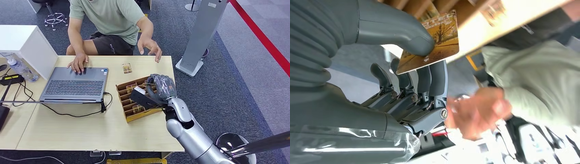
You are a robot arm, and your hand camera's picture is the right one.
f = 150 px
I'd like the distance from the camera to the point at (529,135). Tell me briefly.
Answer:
Estimated at 158.7cm.
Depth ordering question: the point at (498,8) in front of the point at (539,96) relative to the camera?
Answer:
Yes.
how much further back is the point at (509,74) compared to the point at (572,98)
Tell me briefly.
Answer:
Approximately 15.8cm.
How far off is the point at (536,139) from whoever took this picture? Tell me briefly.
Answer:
That's 156.2cm.
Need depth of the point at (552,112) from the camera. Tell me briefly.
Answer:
Looks like 61.6cm.
